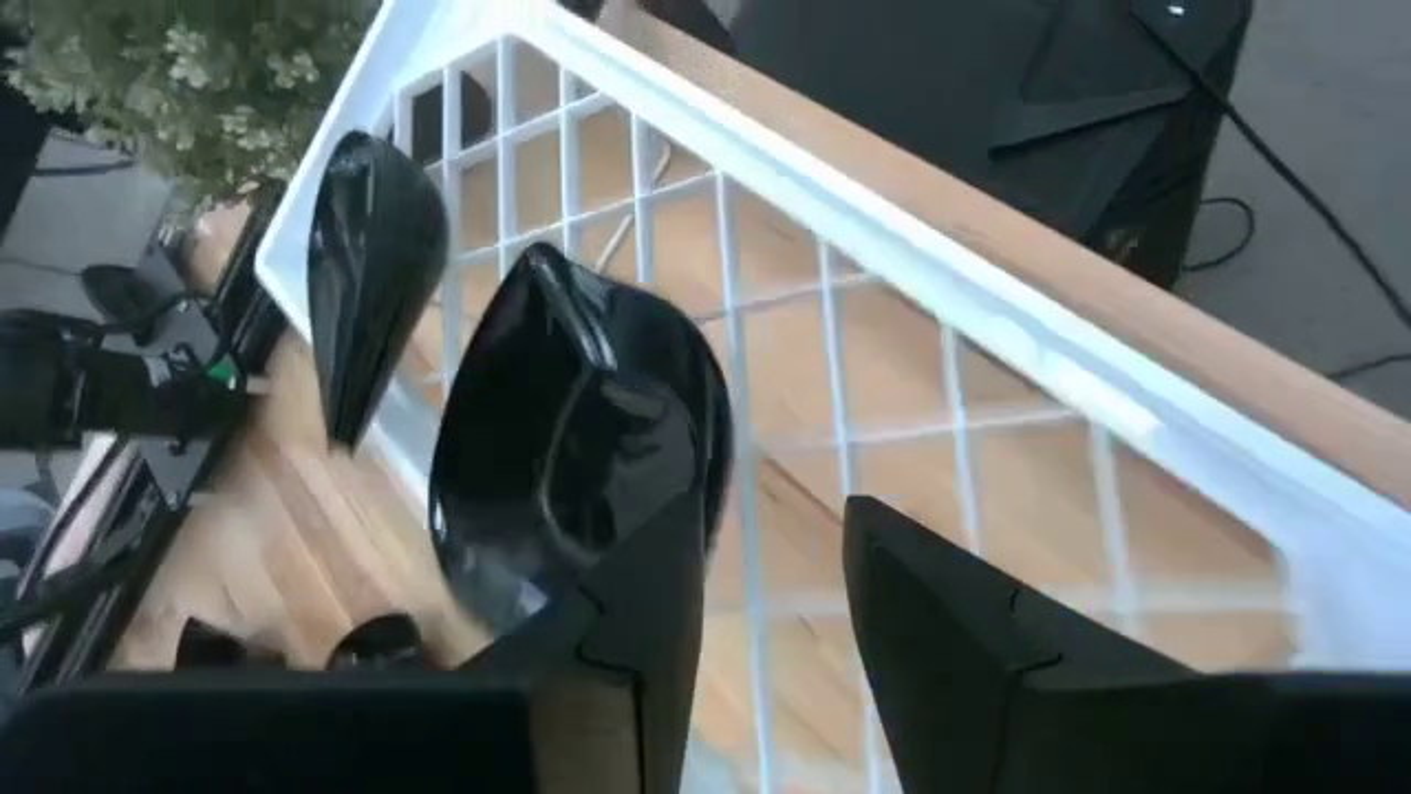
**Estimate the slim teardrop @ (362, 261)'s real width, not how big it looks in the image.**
0.037 m

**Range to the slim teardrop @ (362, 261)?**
0.204 m

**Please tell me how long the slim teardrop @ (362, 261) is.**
0.090 m

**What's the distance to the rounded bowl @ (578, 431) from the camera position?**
0.165 m

